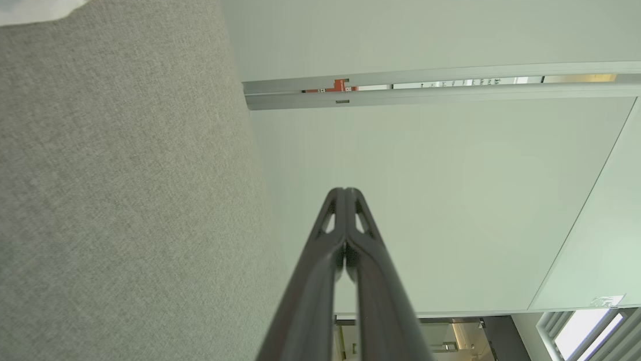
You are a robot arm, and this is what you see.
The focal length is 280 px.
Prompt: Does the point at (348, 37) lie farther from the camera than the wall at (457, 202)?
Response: no

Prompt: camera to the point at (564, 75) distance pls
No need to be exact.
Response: Depth: 60 centimetres.

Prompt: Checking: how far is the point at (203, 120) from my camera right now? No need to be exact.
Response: 27 centimetres from the camera.

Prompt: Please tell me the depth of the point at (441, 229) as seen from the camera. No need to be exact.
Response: 90 centimetres.

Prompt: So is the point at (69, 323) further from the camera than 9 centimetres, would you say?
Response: yes

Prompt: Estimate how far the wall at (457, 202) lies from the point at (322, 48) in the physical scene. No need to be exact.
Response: 59 centimetres or so.

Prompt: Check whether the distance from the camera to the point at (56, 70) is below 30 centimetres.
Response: yes

